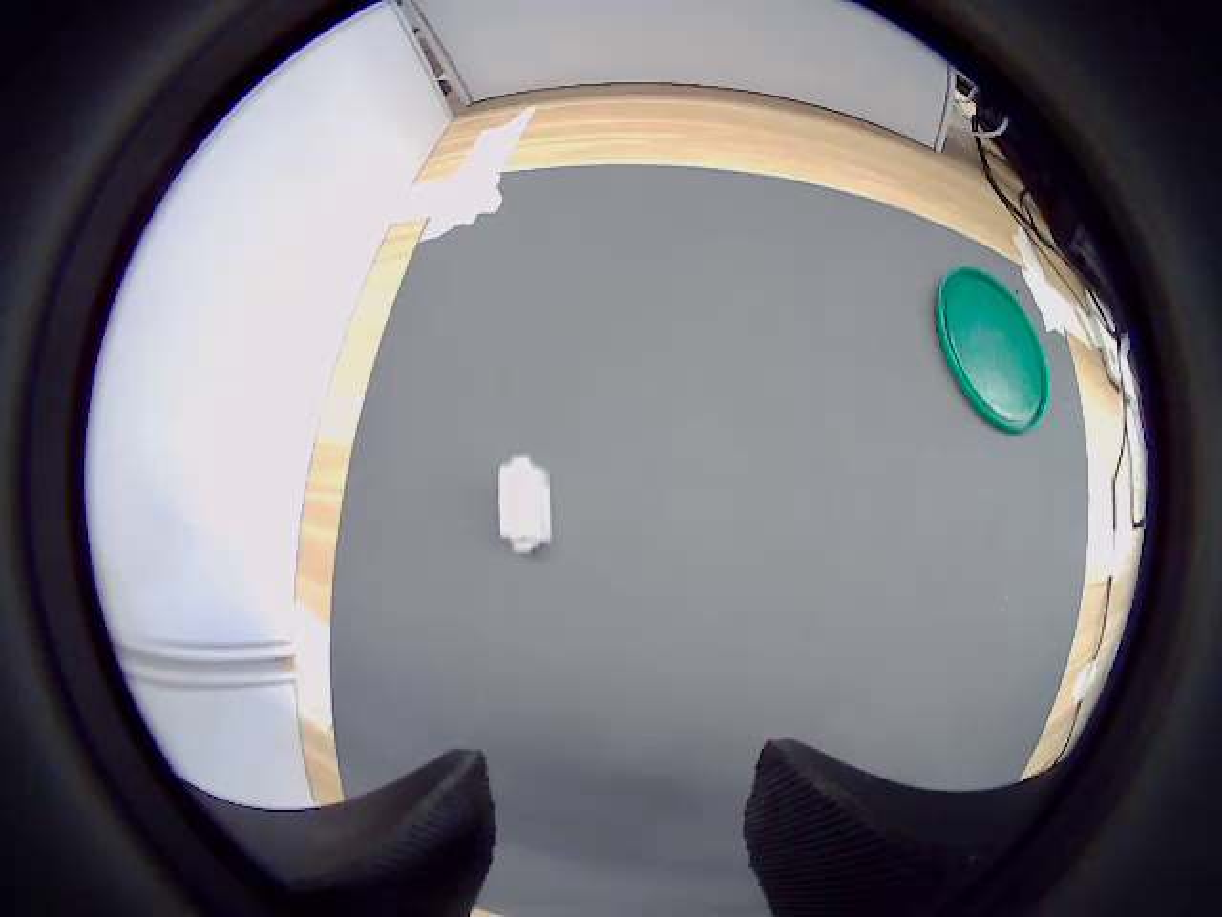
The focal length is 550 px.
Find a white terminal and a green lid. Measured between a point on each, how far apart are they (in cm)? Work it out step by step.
White terminal: at (522, 505), depth ≈ 17.9 cm
Green lid: at (991, 346), depth ≈ 17.9 cm
Gap across the image ≈ 22.2 cm
Depth gap = 17.9 - 17.9 = 0.0 cm
Straight-line distance = sqrt(gap across the image^2 + depth gap^2) = sqrt(22.2^2 + 0.0^2) = 22.2 cm
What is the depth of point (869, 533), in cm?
17.7
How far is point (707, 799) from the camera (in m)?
0.164
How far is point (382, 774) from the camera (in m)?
0.182
